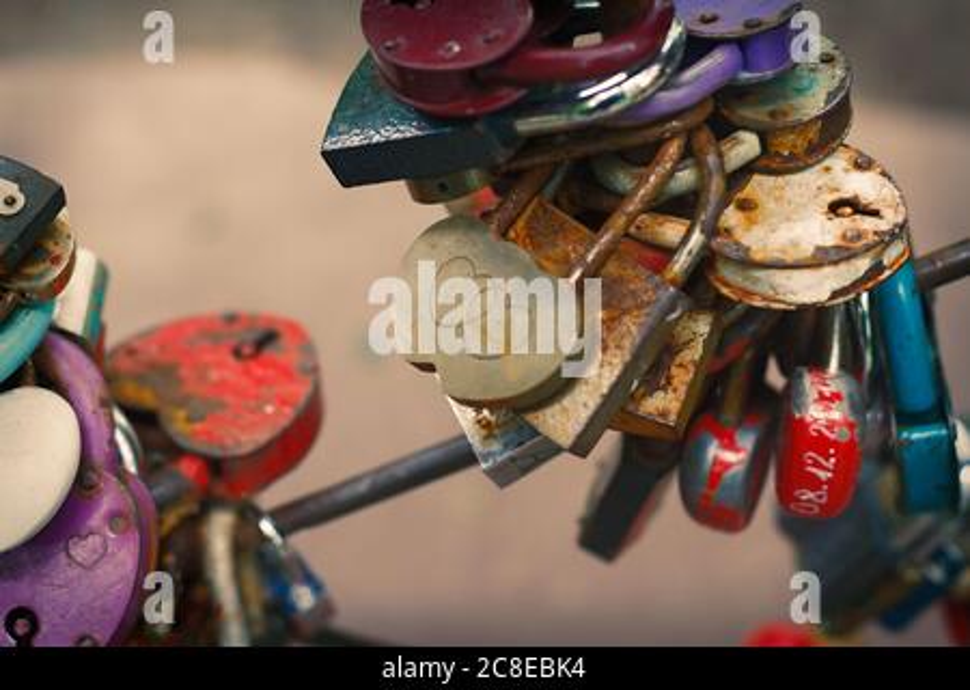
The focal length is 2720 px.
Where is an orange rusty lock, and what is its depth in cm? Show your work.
Position in the image: (227, 393)
Edge pixels: (115, 348), (317, 432)
Apparent span = sqrt((317 - 115)**2 + (432 - 348)**2) = 219 px
Real span ~ 6.3 cm
Distance = focal length * real span / apparent span = 2720 * 6.3 / 219 = 78.2 cm
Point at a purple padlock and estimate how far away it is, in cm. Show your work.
Position in the image: (686, 87)
Edge pixels: (611, 126), (742, 54)
Apparent span = sqrt((742 - 611)**2 + (126 - 54)**2) = 149 px
Real span ~ 3.5 cm
Distance = focal length * real span / apparent span = 2720 * 3.5 / 149 = 63.9 cm
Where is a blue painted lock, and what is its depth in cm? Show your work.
Position in the image: (468, 143)
Edge pixels: (322, 152), (671, 74)
Apparent span = sqrt((671 - 322)**2 + (152 - 74)**2) = 358 px
Real span ~ 8.3 cm
Distance = focal length * real span / apparent span = 2720 * 8.3 / 358 = 63.1 cm
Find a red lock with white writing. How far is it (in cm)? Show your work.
Position in the image: (824, 423)
Edge pixels: (809, 518), (841, 307)
Apparent span = sqrt((841 - 809)**2 + (518 - 307)**2) = 213 px
Real span ~ 5.4 cm
Distance = focal length * real span / apparent span = 2720 * 5.4 / 213 = 69.0 cm
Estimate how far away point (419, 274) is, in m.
0.637
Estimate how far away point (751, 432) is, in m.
0.716
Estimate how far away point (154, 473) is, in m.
0.752
